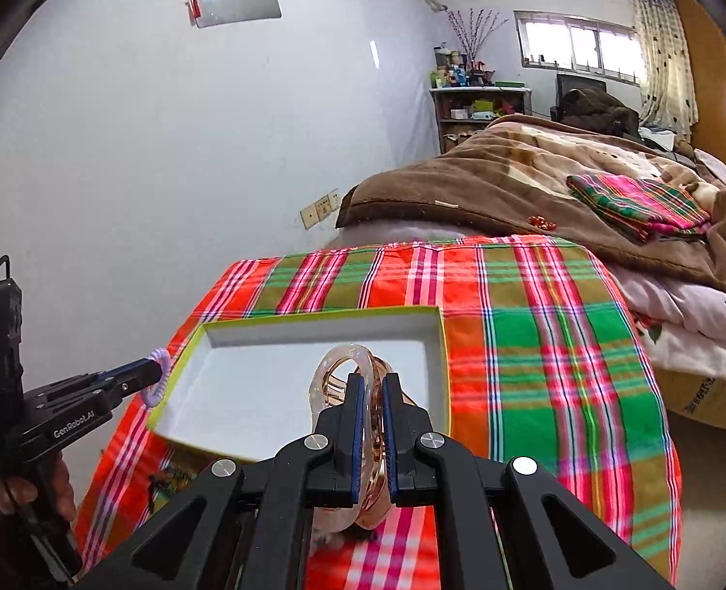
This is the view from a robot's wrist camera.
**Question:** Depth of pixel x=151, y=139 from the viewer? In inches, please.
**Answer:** Estimated at 24.5 in.

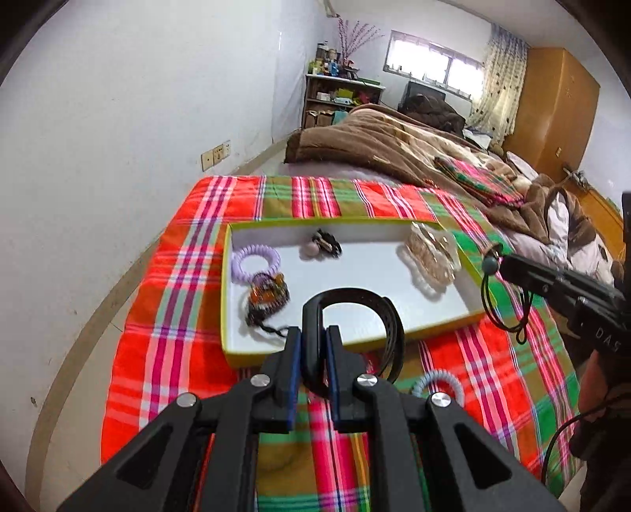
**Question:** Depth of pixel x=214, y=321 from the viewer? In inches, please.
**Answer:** Estimated at 7.9 in.

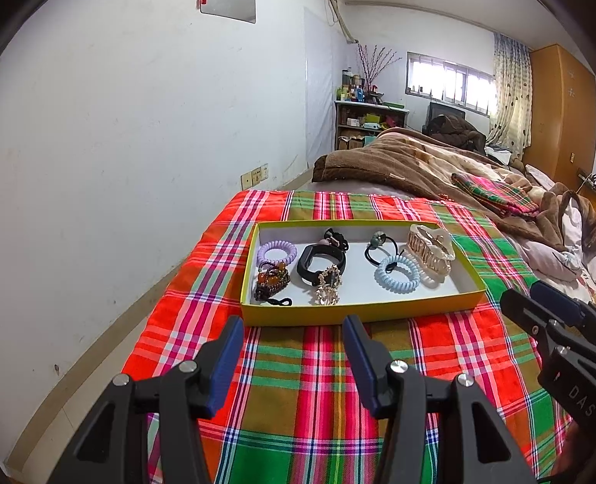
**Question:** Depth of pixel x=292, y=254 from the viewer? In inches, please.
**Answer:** Estimated at 11.8 in.

